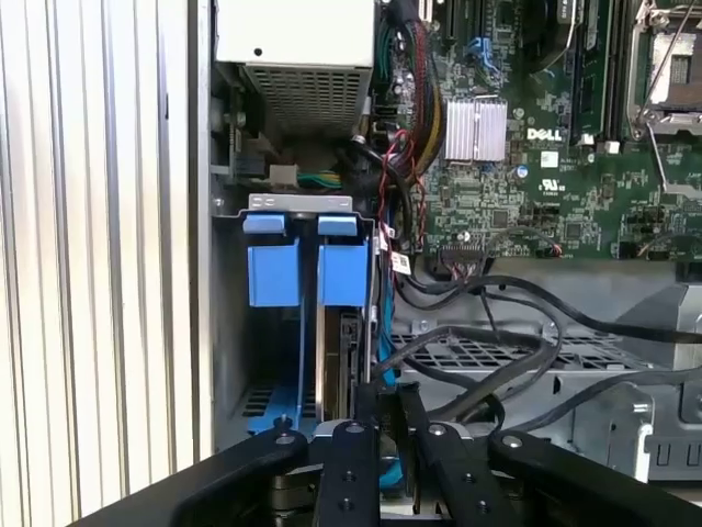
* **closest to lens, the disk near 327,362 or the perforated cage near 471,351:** The disk.
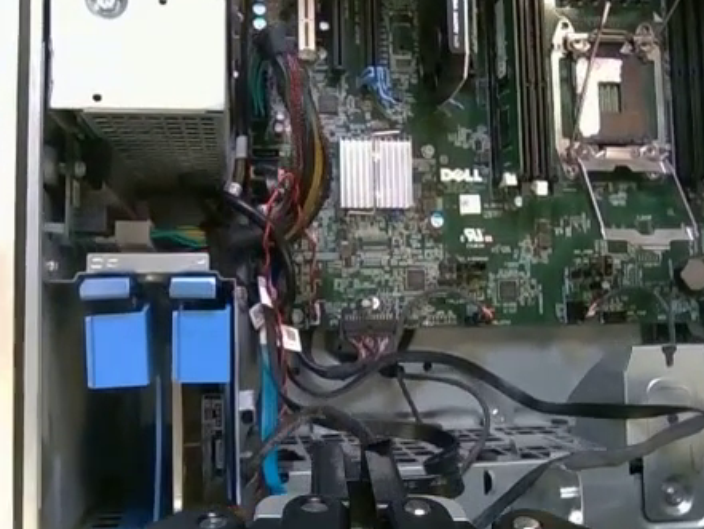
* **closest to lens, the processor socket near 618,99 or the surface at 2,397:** The surface at 2,397.
